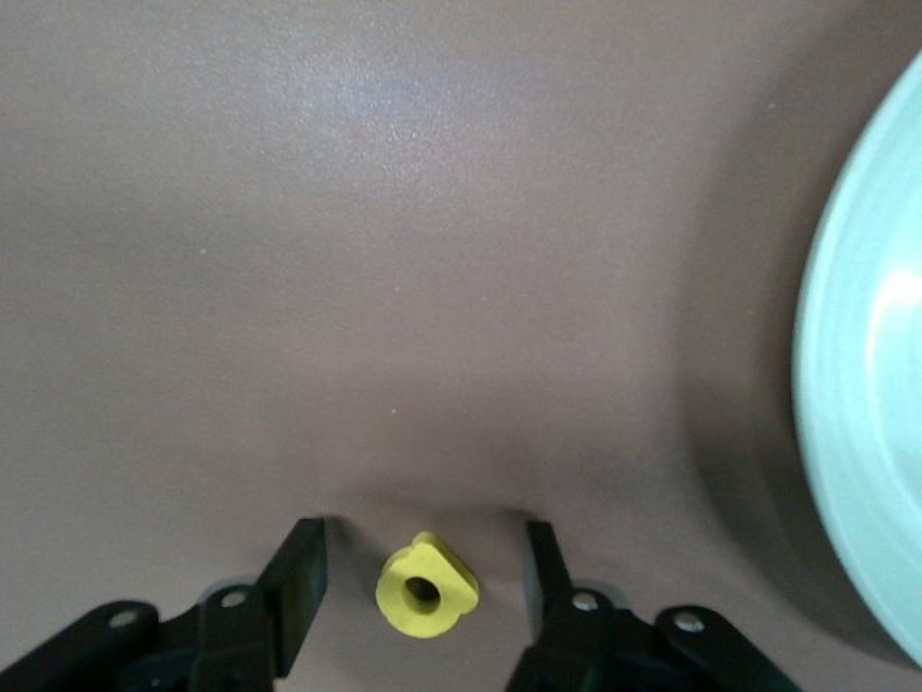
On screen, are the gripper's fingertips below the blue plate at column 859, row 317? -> yes
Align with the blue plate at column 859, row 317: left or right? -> right
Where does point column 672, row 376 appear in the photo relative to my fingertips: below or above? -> above
